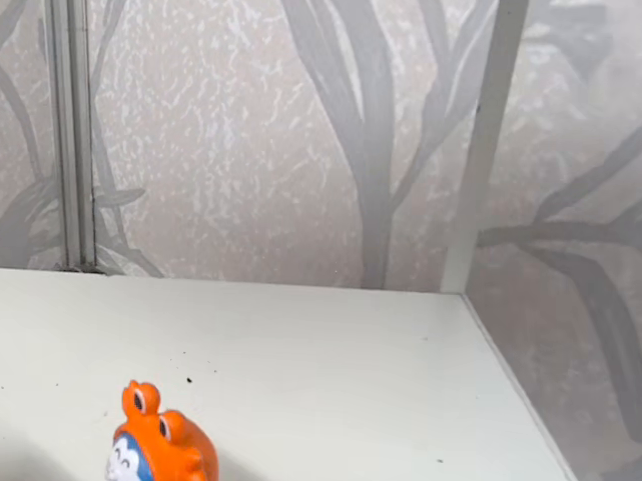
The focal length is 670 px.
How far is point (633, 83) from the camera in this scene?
18.29 inches

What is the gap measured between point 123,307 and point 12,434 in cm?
10.3

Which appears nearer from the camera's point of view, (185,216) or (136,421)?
(136,421)

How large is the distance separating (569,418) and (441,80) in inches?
9.48

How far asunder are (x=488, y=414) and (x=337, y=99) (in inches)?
14.15

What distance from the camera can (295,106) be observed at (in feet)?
1.977

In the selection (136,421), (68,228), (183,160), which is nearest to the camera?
(136,421)

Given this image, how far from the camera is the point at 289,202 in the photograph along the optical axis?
62.5cm

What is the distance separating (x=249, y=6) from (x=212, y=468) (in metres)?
0.513

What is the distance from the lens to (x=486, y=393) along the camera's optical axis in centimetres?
27.8

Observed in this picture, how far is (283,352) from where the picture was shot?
28.7cm

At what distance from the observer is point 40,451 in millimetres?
206

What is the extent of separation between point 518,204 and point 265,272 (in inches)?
9.44

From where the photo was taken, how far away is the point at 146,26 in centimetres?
68.4

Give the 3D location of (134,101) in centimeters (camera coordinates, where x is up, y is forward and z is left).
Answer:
(13.7, 71.5, 20.0)

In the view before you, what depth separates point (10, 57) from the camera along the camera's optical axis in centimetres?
70.0

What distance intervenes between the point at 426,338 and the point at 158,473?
0.185 metres

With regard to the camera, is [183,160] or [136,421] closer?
[136,421]

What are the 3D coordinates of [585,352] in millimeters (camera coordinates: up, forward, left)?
(-75, 506, -172)

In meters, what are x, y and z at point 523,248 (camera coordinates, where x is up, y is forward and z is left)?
(-0.009, 0.518, -0.133)

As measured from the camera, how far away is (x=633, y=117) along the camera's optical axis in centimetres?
46.8

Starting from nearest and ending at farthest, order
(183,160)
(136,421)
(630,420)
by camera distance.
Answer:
(136,421) < (630,420) < (183,160)

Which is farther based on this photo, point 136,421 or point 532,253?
point 532,253
